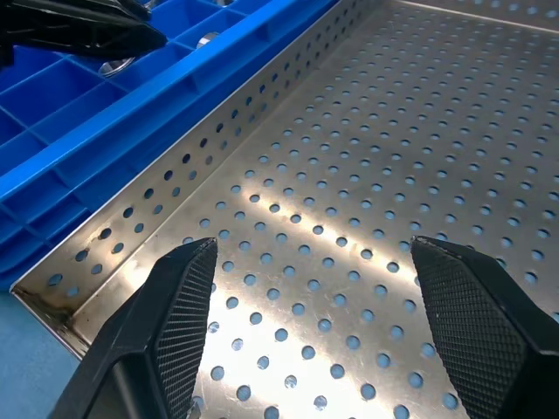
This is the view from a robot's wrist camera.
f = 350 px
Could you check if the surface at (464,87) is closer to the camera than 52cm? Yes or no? Yes.
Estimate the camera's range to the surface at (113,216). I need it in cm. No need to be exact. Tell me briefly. Roughly 18cm from the viewpoint.
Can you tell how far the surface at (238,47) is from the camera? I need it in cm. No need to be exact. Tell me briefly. Depth: 24cm.
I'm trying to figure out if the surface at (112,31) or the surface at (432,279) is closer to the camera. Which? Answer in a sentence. The nearer one is the surface at (432,279).
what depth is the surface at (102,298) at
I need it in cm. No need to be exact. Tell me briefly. Maybe 19cm.
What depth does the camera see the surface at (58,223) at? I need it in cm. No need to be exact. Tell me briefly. Approximately 19cm.
